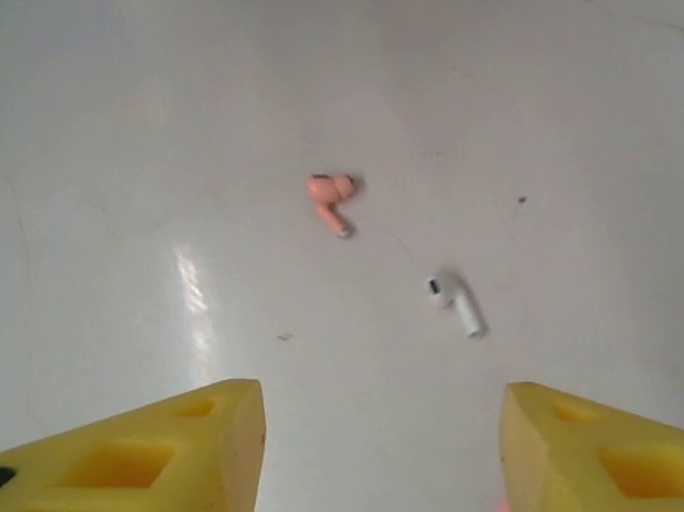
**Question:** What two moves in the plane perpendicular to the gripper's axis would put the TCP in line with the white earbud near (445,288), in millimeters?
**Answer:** 29 millimeters to the right and 81 millimeters down

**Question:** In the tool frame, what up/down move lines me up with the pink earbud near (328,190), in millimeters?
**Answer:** 49 millimeters down

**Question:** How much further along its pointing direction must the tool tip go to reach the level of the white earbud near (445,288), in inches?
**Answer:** 6 inches

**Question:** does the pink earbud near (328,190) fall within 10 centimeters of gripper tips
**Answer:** No

